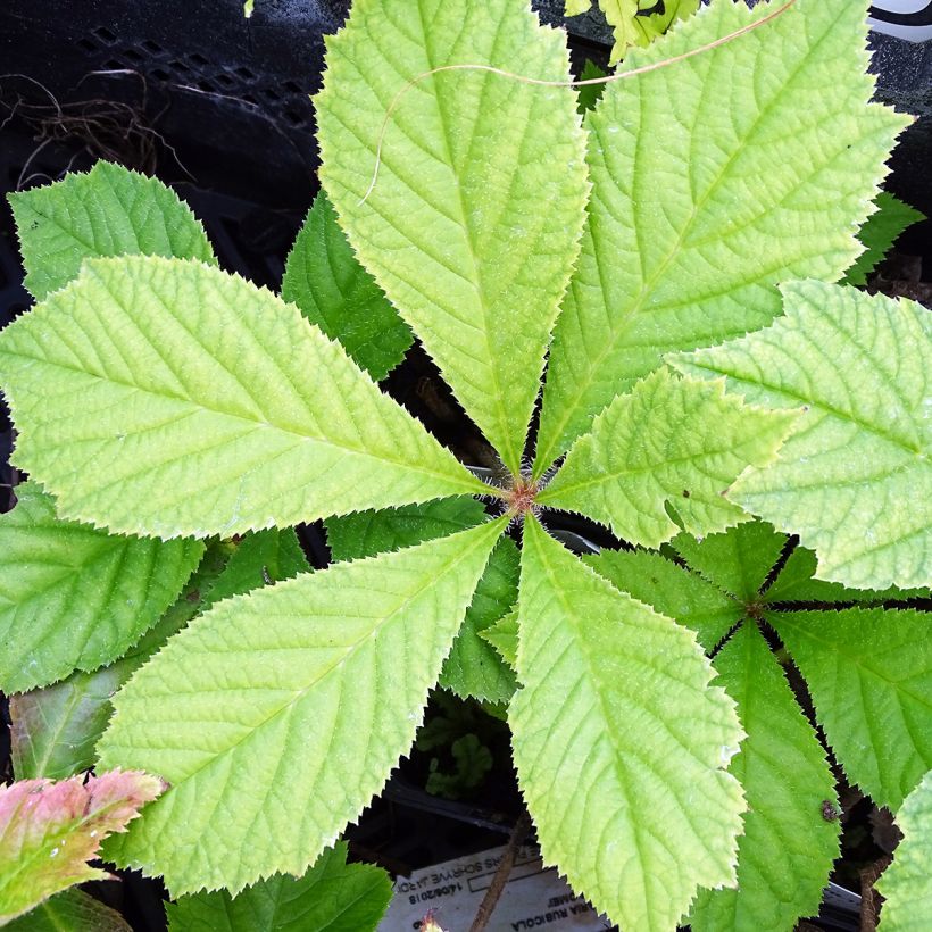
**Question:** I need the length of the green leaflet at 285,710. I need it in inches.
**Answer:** I'd guess 5 inches.

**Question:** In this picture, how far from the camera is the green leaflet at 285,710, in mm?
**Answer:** Roughly 371 millimeters from the viewpoint.

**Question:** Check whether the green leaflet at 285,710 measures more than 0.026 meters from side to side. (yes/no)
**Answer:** yes

